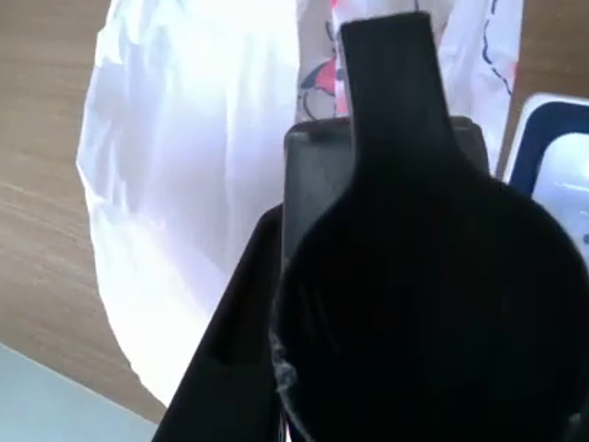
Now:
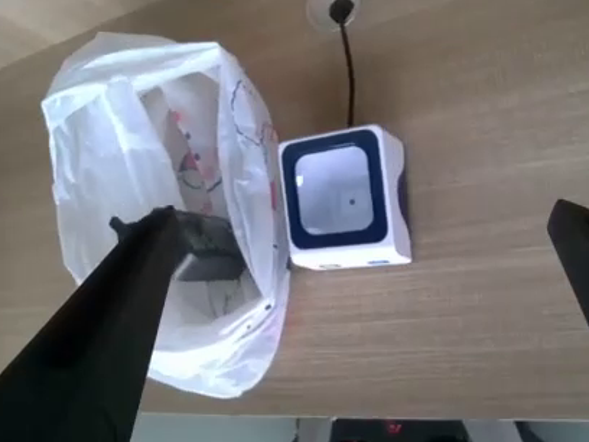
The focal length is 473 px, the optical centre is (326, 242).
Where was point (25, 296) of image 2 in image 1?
[1, 166]
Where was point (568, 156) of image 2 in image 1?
out of view
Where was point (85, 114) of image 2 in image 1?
out of view
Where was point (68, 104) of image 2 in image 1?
out of view
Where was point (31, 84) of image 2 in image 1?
out of view
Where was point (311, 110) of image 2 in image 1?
[562, 66]
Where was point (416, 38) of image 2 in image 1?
out of view
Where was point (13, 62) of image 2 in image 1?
out of view
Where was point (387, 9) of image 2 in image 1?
out of view
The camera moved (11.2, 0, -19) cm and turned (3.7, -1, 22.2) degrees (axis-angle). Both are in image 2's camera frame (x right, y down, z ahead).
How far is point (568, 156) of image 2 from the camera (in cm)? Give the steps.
In image 1: out of view, so can't triangulate
Depth ≈ 37.5 cm
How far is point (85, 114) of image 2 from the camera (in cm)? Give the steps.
In image 1: out of view, so can't triangulate
Depth ≈ 45.3 cm
